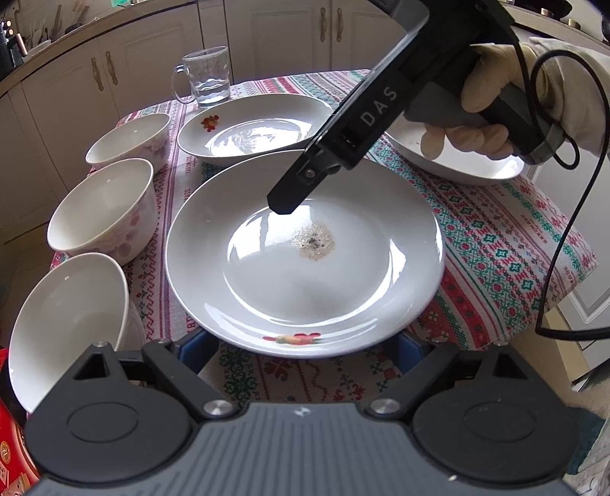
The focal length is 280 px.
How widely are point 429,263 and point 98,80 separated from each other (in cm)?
115.2

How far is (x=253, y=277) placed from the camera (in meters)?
0.182

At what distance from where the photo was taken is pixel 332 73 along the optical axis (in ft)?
1.704

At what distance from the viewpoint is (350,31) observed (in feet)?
2.713

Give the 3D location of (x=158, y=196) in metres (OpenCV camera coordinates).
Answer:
(-0.151, -0.064, 0.268)

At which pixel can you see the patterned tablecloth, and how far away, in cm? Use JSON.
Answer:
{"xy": [496, 244], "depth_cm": 20.5}

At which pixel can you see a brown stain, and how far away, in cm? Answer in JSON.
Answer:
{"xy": [314, 242], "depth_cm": 19.7}

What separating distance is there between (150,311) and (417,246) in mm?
188

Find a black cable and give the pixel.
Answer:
[551,269]

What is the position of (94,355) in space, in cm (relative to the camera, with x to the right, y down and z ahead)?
(-7.3, 3.5, 7.6)

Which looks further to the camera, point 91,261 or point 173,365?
point 91,261

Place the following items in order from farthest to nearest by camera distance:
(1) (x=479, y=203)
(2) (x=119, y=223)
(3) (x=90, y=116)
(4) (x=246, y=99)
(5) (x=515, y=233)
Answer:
(3) (x=90, y=116) > (4) (x=246, y=99) > (1) (x=479, y=203) > (5) (x=515, y=233) > (2) (x=119, y=223)

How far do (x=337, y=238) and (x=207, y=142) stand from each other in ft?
0.745

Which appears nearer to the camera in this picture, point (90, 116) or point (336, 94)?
point (336, 94)

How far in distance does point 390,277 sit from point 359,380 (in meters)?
0.066

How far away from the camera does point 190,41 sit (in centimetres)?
71.4

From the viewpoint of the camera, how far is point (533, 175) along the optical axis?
2.040 feet

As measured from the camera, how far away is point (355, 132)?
11.3 centimetres

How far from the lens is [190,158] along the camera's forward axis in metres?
0.311

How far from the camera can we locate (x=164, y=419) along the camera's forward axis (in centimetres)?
5.2
